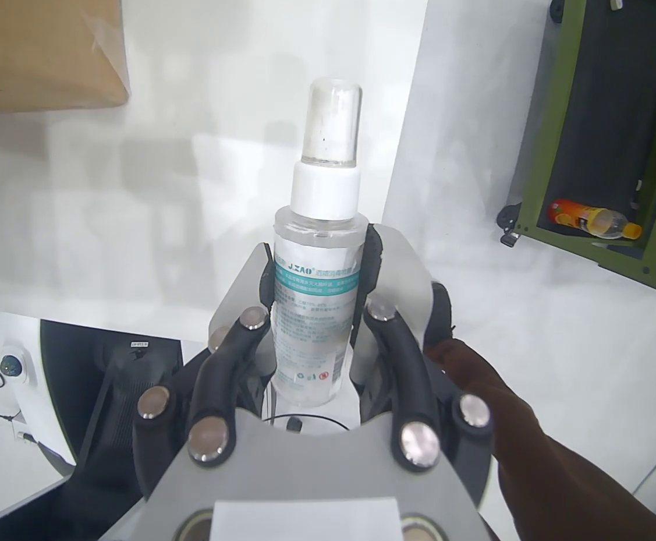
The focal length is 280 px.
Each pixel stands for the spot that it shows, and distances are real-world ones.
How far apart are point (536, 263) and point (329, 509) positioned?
3.548ft

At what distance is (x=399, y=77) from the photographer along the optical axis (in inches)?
6.18

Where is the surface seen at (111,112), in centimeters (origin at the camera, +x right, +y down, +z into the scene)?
(-13.7, -9.9, 15.8)

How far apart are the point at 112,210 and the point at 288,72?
0.489 ft

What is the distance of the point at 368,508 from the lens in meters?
0.051

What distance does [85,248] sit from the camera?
0.190 meters

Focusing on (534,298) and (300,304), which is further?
(534,298)

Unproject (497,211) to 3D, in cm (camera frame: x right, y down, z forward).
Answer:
(49.6, -17.3, 81.4)

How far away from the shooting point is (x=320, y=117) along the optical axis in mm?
90

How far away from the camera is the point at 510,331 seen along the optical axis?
39.05 inches

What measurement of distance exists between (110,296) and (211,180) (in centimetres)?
12.2

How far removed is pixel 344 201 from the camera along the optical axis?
0.100m

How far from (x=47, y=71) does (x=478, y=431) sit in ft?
0.640

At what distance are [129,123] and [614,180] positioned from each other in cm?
100.8

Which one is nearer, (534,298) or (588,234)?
(588,234)

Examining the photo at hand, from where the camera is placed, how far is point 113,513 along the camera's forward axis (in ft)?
1.616

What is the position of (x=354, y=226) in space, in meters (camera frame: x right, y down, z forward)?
(0.009, -0.016, 0.105)

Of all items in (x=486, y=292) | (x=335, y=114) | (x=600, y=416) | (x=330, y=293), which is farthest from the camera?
(x=600, y=416)

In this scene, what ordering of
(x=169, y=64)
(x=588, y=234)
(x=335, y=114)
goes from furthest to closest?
1. (x=588, y=234)
2. (x=169, y=64)
3. (x=335, y=114)

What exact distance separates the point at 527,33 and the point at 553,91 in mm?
200

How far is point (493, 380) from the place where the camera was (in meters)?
0.666

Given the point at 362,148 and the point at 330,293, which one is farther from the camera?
the point at 362,148

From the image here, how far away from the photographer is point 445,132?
716mm
